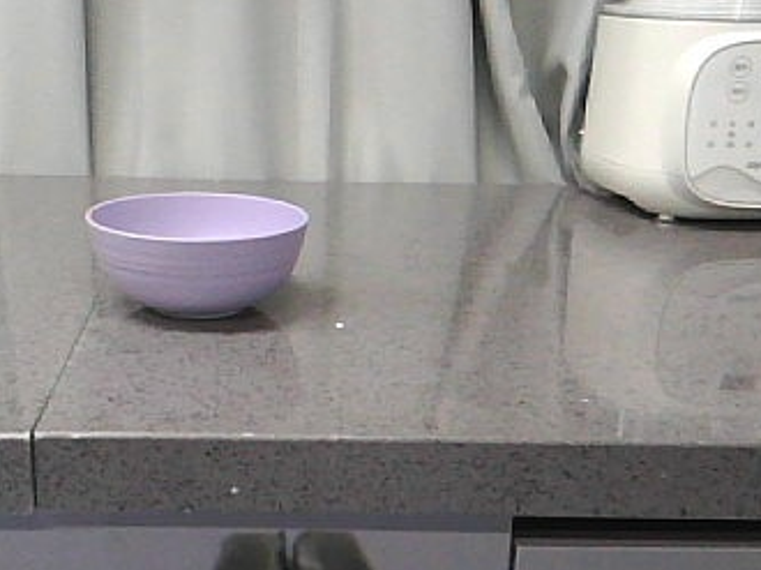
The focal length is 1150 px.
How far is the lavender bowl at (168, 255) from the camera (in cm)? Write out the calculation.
Physical size: about 11.8 cm
Edges: (95, 255), (298, 255)
Size in the image = 298 - 95 = 203 px
Distance from the camera = focal length * physical size / size in the image = 1150 * 11.8 / 203 = 66.8 cm
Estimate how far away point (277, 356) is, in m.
0.63
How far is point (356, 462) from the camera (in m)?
0.53
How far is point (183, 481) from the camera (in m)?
0.53
